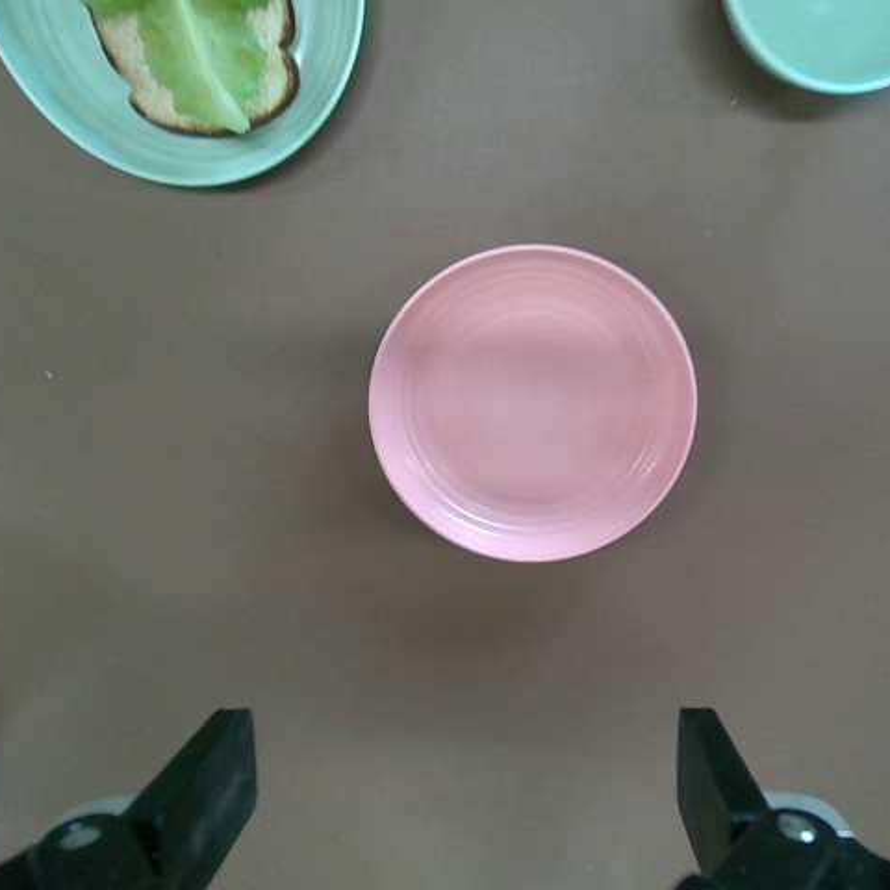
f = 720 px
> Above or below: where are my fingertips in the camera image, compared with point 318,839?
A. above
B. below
A. above
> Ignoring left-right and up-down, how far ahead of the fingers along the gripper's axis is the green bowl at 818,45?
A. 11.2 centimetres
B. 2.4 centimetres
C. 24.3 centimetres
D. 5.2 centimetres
C. 24.3 centimetres
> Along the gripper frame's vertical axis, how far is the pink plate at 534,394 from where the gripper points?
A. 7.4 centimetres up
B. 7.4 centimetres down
A. 7.4 centimetres up
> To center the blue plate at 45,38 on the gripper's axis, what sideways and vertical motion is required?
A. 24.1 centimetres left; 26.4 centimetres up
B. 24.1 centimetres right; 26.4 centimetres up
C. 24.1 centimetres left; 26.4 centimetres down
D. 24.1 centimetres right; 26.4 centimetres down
A. 24.1 centimetres left; 26.4 centimetres up
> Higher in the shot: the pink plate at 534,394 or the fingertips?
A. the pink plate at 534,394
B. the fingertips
A. the pink plate at 534,394
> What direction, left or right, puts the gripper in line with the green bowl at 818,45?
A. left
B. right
B. right
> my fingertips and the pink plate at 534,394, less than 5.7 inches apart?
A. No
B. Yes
A. No
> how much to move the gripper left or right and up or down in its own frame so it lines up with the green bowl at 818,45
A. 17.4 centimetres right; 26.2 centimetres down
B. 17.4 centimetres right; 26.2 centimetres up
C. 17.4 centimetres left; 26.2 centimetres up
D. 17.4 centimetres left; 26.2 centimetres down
B. 17.4 centimetres right; 26.2 centimetres up
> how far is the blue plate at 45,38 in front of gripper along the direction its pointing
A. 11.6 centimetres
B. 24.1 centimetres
B. 24.1 centimetres
